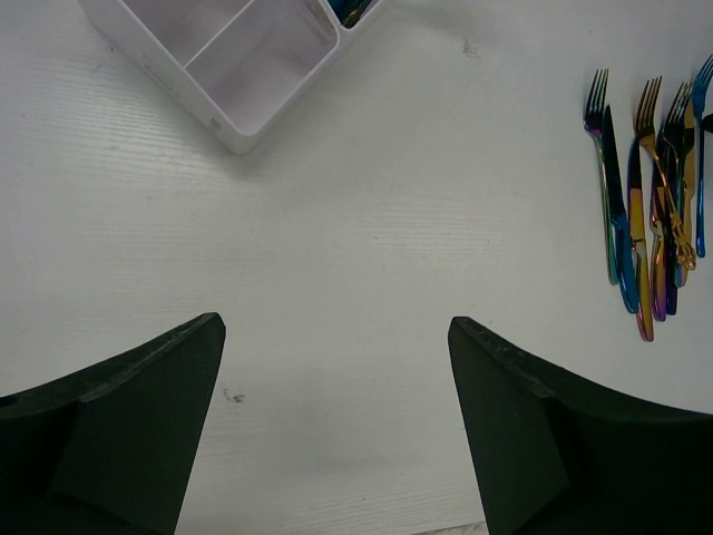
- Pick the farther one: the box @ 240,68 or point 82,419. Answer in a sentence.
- The box @ 240,68 is more distant.
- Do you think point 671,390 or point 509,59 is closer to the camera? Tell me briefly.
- Going with point 509,59.
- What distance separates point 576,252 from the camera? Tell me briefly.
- Approximately 428 mm.
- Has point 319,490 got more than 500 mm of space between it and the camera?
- No
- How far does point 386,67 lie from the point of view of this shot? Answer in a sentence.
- It's 360 mm away.
